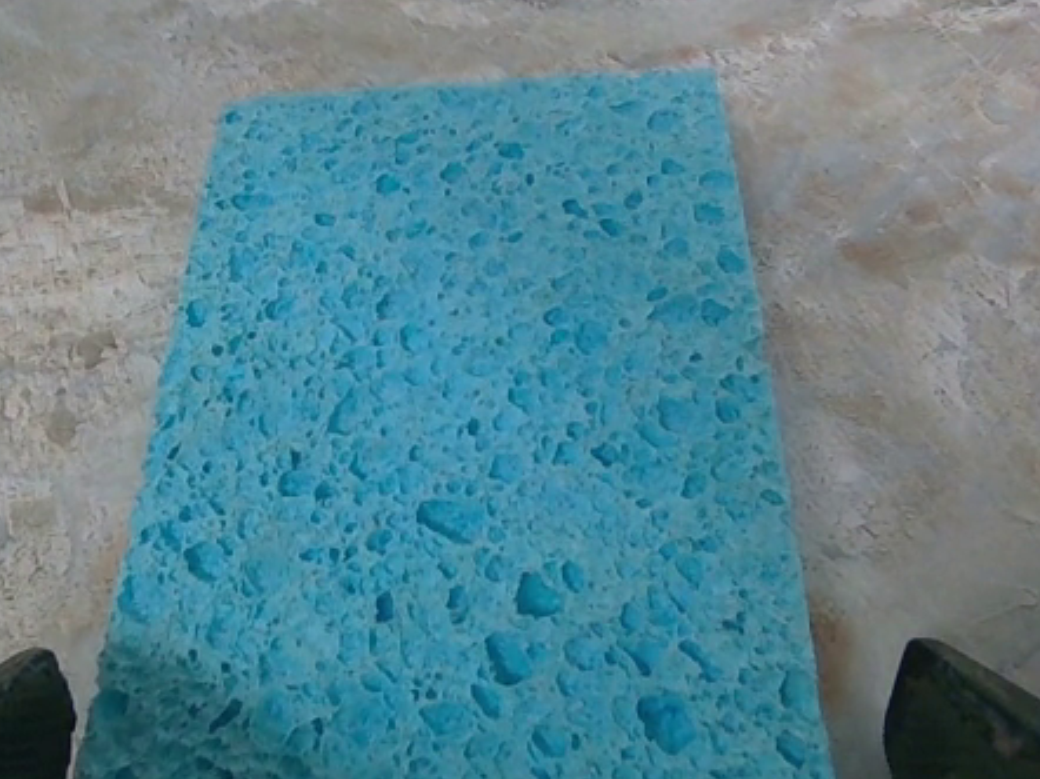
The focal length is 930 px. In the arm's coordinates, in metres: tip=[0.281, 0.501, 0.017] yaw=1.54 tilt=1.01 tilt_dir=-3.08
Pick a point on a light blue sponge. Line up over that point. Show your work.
Light blue sponge: at (464, 502)
Spot straight below the gripper: (480, 697)
Error right in the image ≈ -0.002 m
Error up in the image ≈ 0.020 m
Image right, in the arm's axes = (cos(yaw), sin(yaw)) = (cos(1.54), sin(1.54)) = (0.031, 1.000)
Image up, in the arm's axes = (-sin(yaw), cos(yaw)) = (-1.000, 0.031)
Move = error right * image right + error up * image up = -0.002 * (0.031, 1.000) + 0.020 * (-1.000, 0.031) = (-0.020, -0.001) m
Target = tip + move = (0.281, 0.501) + (-0.020, -0.001) = (0.261, 0.500) m
Length of the move = sqrt((-0.020)^2 + (-0.001)^2) = 0.02002 m
Lined up before moving (within 0.02 m)? 0.02002 >= 0.02, so no
